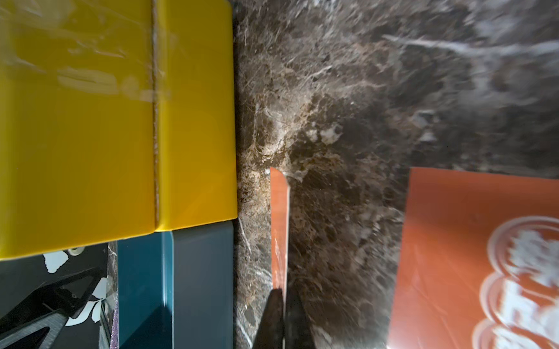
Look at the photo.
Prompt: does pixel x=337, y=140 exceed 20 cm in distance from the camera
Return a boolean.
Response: false

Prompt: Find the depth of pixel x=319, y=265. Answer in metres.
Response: around 0.156 m

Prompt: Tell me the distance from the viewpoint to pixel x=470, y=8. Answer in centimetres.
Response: around 10.3 cm

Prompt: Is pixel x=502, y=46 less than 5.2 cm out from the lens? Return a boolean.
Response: false

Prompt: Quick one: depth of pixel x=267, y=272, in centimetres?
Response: around 19.0 cm

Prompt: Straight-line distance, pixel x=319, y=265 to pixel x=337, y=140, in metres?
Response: around 0.084 m

